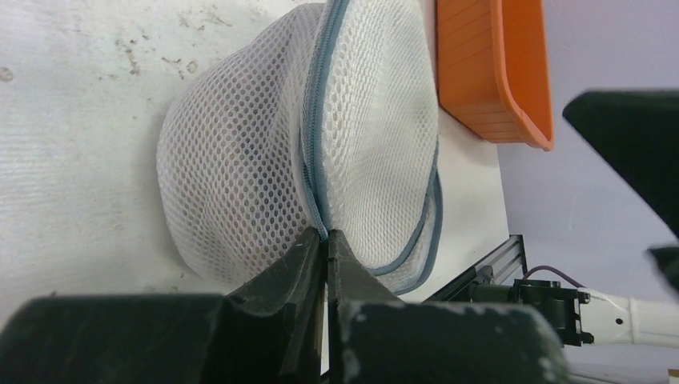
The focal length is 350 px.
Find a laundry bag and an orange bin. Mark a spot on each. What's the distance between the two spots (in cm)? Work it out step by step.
Laundry bag: at (298, 144), depth ≈ 13.5 cm
Orange bin: at (493, 75), depth ≈ 43.5 cm
Offset in the image plane ≈ 25.1 cm
Depth offset = 43.5 - 13.5 = 30.0 cm
Distance = sqrt(offset in the image plane^2 + depth offset^2) = sqrt(25.1^2 + 30.0^2) = 39.1 cm
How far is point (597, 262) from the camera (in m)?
0.670
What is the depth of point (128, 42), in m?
0.210
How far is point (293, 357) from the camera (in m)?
0.068
